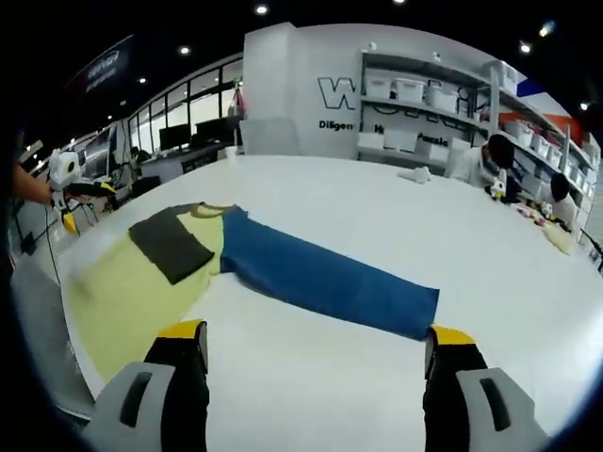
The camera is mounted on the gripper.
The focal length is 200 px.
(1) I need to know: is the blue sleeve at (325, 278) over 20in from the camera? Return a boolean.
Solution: False
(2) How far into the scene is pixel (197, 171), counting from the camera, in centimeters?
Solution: It's about 85.6cm away.
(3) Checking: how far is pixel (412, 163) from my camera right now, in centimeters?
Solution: It's roughly 215.0cm from the lens.
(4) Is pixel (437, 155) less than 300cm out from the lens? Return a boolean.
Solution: True
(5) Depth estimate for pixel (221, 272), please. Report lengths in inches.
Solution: It's about 10.5in away.
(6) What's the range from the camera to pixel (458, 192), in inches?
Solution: Roughly 25.0in from the viewpoint.
